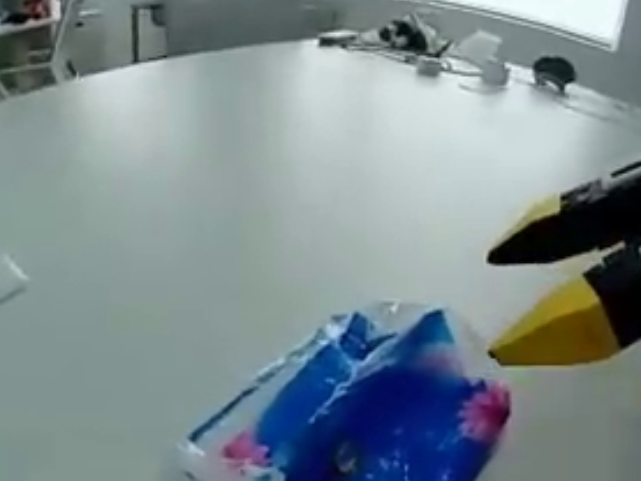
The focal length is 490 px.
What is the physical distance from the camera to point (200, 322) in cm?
27.2

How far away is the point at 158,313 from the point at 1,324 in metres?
0.104

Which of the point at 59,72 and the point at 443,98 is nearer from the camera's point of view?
the point at 443,98

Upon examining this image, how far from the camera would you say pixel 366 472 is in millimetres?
185

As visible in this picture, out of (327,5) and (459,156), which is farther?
(327,5)

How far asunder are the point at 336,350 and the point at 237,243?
13.4 centimetres

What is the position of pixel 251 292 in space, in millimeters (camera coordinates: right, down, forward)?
(-43, 32, 301)

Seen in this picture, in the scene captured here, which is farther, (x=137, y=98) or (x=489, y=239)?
(x=137, y=98)

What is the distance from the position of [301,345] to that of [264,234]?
0.409ft

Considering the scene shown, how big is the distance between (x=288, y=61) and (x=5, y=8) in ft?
17.313

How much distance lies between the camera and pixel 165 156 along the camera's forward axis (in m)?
0.490

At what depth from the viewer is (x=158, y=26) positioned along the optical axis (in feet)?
8.633

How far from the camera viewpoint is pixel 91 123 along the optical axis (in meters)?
0.584

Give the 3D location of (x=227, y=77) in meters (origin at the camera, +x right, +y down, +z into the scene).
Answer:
(-0.164, -0.294, 0.831)

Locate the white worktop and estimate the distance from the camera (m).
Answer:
(223, 188), 0.428 m

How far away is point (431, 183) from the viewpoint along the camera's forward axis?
1.573 feet

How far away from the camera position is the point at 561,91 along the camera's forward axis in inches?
46.68

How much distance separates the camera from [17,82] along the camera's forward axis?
201.9 cm
